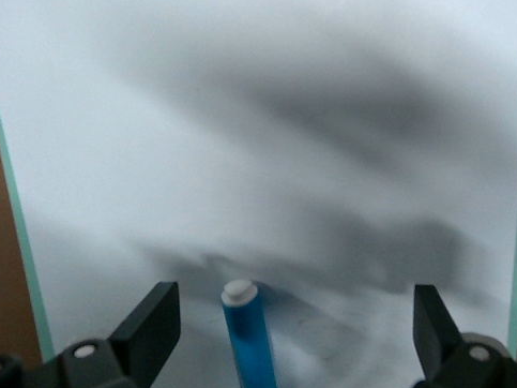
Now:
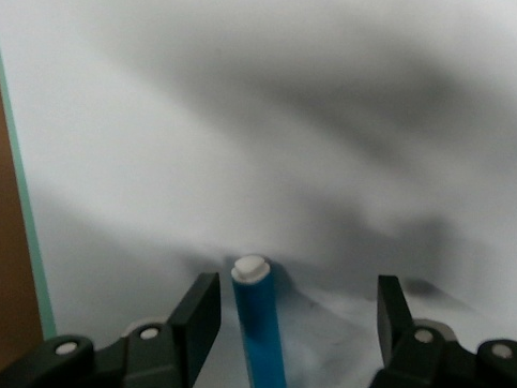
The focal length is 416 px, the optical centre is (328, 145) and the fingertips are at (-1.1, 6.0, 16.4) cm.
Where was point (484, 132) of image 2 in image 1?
[462, 139]
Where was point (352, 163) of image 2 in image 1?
[346, 171]
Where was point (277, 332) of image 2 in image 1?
[268, 344]
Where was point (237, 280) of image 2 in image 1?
[226, 303]
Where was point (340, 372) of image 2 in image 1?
[335, 375]
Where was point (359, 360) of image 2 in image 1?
[354, 362]
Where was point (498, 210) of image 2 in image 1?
[479, 210]
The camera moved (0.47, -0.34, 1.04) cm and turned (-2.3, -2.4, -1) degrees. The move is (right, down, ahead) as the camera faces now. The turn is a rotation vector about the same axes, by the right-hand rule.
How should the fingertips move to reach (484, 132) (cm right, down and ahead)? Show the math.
In image 1: (462, 139)
Lens distortion: small
Corrected for the turn = (462, 139) rotated by (2.3, 2.4, 1) degrees = (482, 125)
Shift in y = 125 − 132 = -7 px, too small to triangulate
Depth ≈ 14.7 cm
Right of the camera = (x − centre x) × depth / focal length = (484 − 328) × 14.7 / 416 = 5.5 cm
Down from the camera = (y − centre y) × depth / focal length = (132 − 145) × 14.7 / 416 = -0.5 cm
From the fingertips = (right, down, depth) − fingertips = (5.5, -0.5, 14.7) − (-1.1, 6.0, 16.4) = (6.6, -6.5, -1.7) cm
Between the fingers? no
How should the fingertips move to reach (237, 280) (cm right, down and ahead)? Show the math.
In image 1: (226, 303)
Lens distortion: small
Corrected for the turn = (226, 303) rotated by (2.3, 2.4, 1) degrees = (243, 281)
Shift in x = 243 − 237 = 6 px, too small to triangulate
Depth ≈ 16.0 cm
Right of the camera = (x − centre x) × depth / focal length = (237 − 328) × 16.0 / 416 = -3.5 cm
Down from the camera = (y − centre y) × depth / focal length = (280 − 145) × 16.0 / 416 = 5.2 cm
From the fingertips = (right, down, depth) − fingertips = (-3.5, 5.2, 16.0) − (-1.1, 6.0, 16.4) = (-2.4, -0.8, -0.4) cm
Between the fingers? maybe
